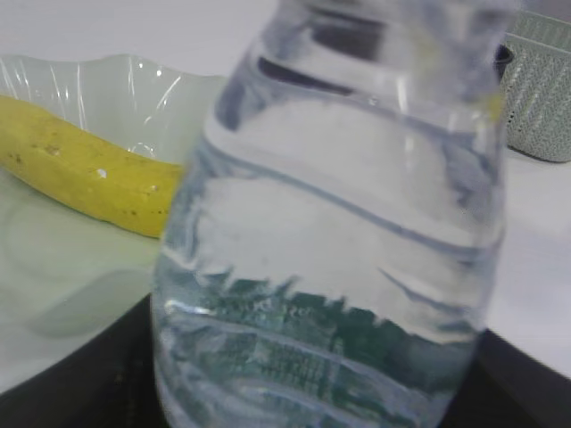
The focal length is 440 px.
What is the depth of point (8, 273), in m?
0.202
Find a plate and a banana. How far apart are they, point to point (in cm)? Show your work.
Plate: at (74, 269), depth ≈ 21.3 cm
Banana: at (121, 187), depth ≈ 22.9 cm
Gap across the image ≈ 4.3 cm
Depth gap = 22.9 − 21.3 = 1.6 cm
Total distance = √(gap across the image² + depth gap²) = √(4.3² + 1.6²) = 4.6 cm
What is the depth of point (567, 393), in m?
0.069
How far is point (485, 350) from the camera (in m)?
0.083
